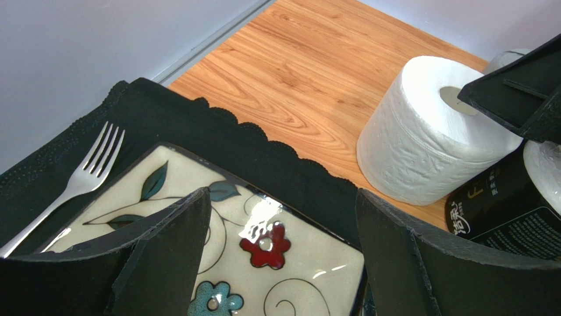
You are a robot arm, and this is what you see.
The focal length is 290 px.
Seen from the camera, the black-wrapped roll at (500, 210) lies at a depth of 0.233 meters.
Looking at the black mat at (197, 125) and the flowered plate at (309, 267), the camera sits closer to the flowered plate.
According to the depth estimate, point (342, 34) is 0.446 meters from the camera.
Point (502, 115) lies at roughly 0.193 meters from the camera.
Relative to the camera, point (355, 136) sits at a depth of 0.334 meters.
